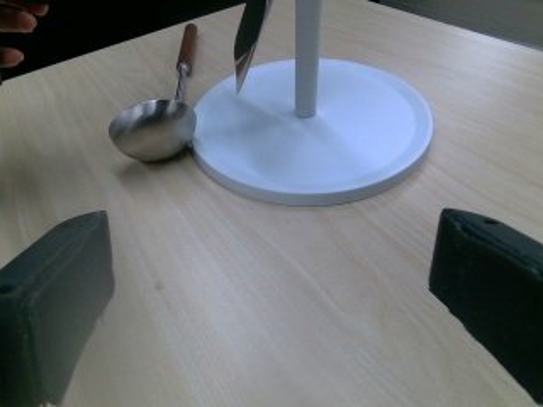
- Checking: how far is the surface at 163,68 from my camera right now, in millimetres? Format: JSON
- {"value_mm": 440}
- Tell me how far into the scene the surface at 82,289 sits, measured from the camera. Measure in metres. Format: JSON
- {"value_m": 0.07}
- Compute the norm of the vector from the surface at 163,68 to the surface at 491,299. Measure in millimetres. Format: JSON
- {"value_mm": 443}
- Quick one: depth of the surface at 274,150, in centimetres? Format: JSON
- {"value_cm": 30}
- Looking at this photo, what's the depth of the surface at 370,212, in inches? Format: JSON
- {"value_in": 10}
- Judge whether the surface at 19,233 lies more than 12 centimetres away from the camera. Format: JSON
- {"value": true}
